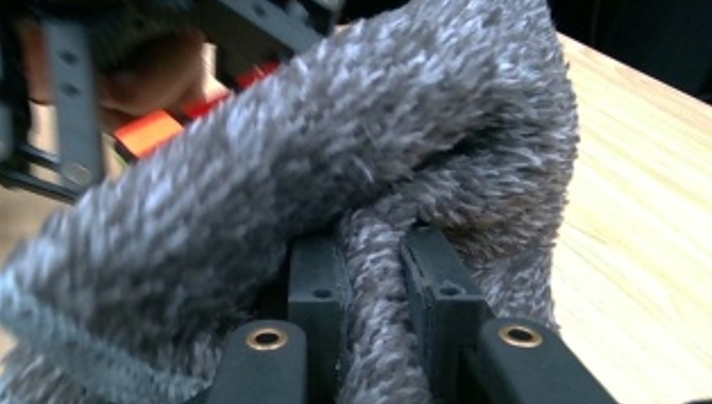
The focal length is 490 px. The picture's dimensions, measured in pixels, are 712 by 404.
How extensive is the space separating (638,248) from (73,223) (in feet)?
1.068

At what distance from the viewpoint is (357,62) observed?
3.27 inches

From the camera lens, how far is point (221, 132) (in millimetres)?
78

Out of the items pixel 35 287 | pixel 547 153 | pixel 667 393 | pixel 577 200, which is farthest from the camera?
pixel 577 200

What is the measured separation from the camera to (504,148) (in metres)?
0.095

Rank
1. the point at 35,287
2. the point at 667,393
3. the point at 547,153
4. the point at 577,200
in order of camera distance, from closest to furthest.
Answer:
the point at 35,287 < the point at 547,153 < the point at 667,393 < the point at 577,200

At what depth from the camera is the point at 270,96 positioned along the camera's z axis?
80 mm

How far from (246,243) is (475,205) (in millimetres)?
44

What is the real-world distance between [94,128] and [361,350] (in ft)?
0.304

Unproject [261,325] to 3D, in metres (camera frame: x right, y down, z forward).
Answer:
(-0.013, 0.018, 0.069)

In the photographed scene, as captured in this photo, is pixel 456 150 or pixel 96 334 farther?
pixel 456 150

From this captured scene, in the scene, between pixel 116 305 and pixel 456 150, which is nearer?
pixel 116 305

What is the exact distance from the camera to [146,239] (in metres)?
0.073

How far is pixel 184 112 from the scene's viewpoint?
19.5 cm

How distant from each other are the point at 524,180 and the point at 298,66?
0.047m

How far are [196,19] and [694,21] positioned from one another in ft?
5.284

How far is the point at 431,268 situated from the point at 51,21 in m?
0.124

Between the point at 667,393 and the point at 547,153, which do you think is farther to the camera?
the point at 667,393

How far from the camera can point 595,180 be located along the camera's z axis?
36.8 cm

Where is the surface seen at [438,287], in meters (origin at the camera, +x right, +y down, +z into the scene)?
(0.013, 0.013, 0.077)

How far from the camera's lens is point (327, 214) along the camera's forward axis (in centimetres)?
9.0

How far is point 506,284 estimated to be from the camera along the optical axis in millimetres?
111

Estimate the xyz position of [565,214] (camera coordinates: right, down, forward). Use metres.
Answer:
(0.137, 0.009, 0.334)
